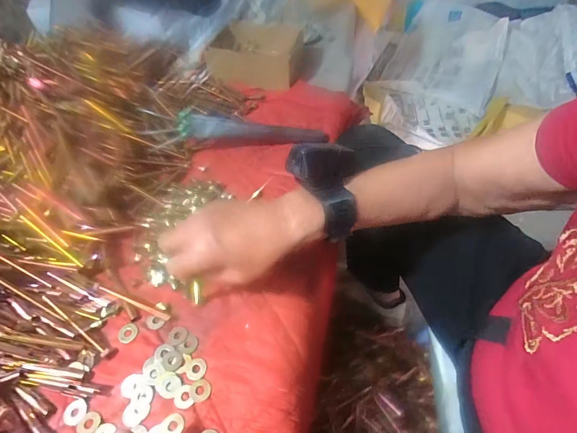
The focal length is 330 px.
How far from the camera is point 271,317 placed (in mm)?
383

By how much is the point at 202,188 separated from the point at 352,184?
10.54 inches

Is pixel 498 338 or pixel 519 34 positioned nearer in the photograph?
pixel 498 338

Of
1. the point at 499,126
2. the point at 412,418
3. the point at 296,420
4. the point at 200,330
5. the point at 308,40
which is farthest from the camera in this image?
the point at 499,126

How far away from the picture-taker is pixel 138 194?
1.621ft

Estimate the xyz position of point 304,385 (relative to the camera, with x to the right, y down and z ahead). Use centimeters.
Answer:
(1.7, 18.0, 35.2)

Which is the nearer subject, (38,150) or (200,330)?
(200,330)

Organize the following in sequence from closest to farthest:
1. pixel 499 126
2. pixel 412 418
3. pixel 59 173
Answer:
pixel 59 173 → pixel 412 418 → pixel 499 126

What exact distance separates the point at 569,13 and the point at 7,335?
1.893 m

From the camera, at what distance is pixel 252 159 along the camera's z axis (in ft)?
1.809

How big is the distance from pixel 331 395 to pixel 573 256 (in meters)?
0.480

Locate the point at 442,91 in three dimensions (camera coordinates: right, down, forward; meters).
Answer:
(0.602, -0.490, 1.298)

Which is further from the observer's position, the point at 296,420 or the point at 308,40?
the point at 308,40

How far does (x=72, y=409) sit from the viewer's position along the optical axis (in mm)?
336

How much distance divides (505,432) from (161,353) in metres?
0.353

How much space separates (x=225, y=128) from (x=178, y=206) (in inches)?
6.10

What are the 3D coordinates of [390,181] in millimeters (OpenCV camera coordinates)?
(101, -35, 327)

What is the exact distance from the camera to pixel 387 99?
3.799 feet

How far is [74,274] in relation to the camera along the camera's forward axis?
421 mm

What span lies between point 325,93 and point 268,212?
40.7 centimetres

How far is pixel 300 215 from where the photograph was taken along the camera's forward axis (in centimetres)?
29.9

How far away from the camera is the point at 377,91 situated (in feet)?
4.352

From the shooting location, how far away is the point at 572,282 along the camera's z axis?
24.3 centimetres
